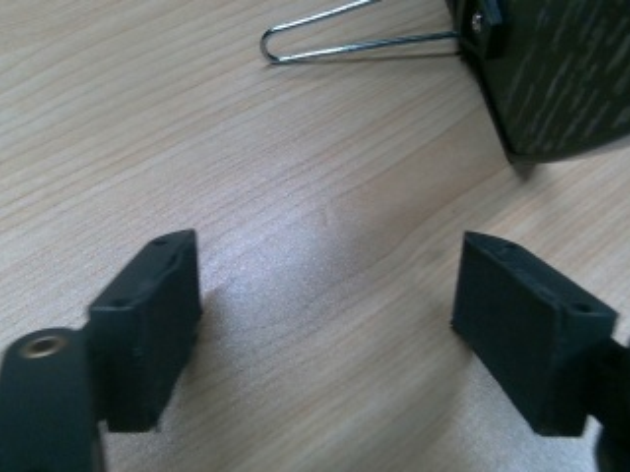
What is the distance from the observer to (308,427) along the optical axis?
9.3 cm

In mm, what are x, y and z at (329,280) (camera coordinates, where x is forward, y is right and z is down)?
(111, 4, 11)

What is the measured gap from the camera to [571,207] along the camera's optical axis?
0.124m

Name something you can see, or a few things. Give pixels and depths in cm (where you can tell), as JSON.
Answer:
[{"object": "wire clip", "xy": [343, 46]}, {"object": "dark floral pouch", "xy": [599, 67], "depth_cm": 7.5}]

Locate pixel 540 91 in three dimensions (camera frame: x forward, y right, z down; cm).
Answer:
(9.6, 4.9, -3.2)

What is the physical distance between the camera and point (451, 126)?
5.42 inches

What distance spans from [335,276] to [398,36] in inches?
4.08

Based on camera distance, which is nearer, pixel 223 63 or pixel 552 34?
pixel 552 34

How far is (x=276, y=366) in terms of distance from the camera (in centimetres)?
9.9

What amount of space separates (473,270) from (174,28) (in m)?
0.142

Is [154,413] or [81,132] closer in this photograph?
[154,413]

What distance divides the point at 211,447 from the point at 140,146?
0.089 metres

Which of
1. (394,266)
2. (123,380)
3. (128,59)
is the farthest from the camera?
(128,59)

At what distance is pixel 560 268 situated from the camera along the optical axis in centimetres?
11.3

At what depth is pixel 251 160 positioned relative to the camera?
12.9 centimetres

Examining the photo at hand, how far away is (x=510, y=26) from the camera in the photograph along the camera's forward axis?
107 millimetres

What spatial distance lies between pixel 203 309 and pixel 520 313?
7.0cm

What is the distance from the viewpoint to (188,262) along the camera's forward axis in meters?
0.086
